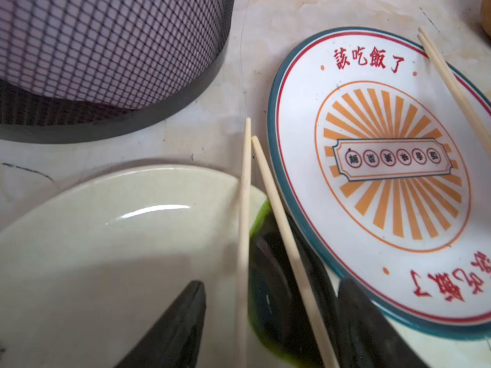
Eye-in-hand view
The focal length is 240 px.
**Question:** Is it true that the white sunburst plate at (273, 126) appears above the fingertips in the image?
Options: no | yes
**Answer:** yes

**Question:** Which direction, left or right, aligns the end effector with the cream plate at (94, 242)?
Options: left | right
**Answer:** left

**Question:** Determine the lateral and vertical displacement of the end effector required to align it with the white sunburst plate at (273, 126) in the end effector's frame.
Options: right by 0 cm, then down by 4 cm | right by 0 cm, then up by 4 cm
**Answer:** right by 0 cm, then up by 4 cm

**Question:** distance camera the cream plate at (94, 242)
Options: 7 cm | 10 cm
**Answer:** 10 cm

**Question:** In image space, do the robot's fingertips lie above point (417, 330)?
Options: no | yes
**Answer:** yes

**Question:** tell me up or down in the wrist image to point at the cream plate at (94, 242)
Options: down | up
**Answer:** up

